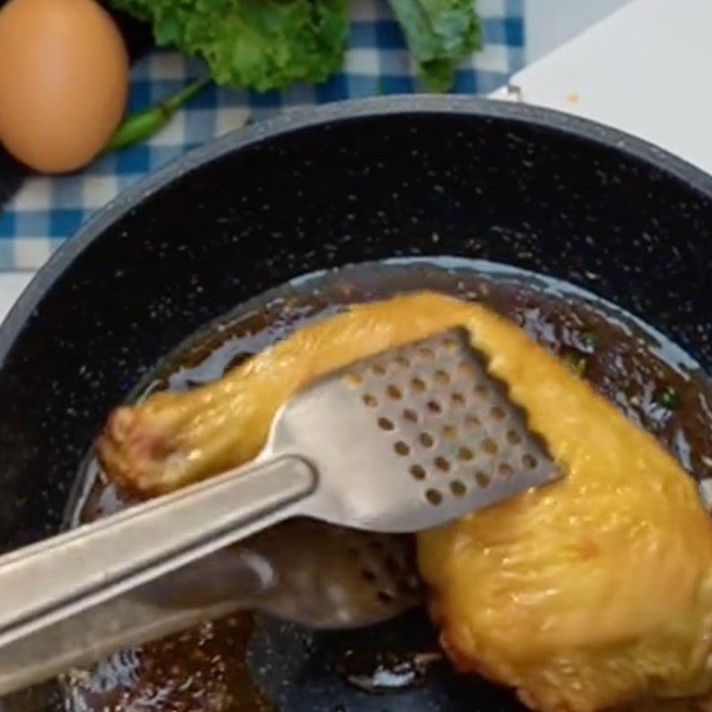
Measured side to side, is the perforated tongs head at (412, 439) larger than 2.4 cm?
yes

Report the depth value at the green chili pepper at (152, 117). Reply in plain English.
Estimated at 89.2 cm.

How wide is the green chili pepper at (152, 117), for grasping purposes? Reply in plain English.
Probably around 0.9 cm.

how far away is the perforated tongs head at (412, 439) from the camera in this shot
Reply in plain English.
Its depth is about 70.0 cm.

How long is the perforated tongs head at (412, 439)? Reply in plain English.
It's 7.0 cm long.

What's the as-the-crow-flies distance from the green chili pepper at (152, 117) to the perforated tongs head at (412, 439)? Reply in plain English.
Roughly 23.6 cm in a straight line.

